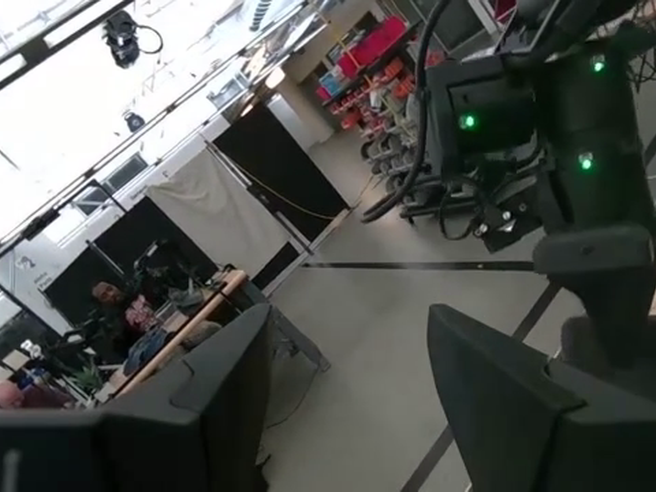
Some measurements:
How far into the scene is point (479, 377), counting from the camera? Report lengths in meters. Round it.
0.08
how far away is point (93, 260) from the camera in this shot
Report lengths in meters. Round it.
3.73
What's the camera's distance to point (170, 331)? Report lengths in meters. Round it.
2.51
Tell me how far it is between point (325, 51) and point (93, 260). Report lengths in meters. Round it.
3.69
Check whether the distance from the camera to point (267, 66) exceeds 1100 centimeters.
no
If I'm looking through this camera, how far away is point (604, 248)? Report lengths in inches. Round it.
10
